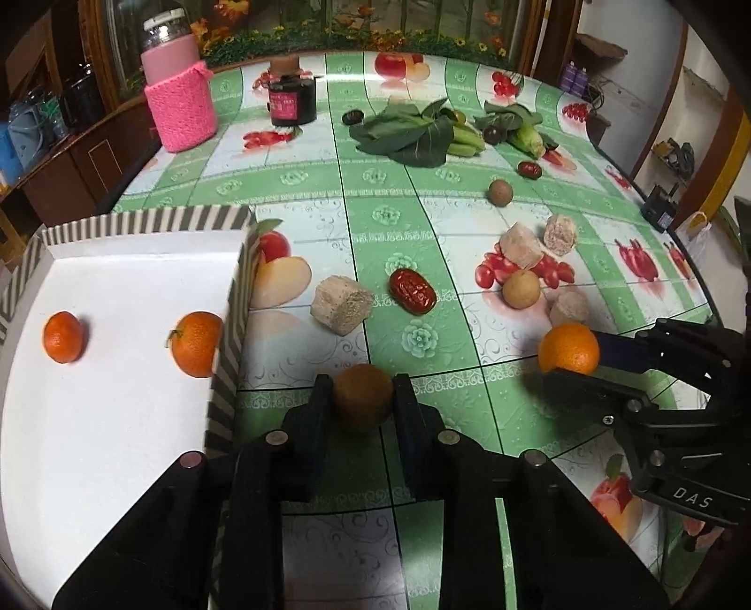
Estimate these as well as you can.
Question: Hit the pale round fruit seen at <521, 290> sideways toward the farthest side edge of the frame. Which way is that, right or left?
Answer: left

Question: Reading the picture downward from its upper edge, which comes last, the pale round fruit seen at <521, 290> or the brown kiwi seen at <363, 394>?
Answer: the brown kiwi

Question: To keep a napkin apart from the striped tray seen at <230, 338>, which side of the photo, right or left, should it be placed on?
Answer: right

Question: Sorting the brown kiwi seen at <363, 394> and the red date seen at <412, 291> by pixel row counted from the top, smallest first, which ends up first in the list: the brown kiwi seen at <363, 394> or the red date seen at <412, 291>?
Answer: the red date

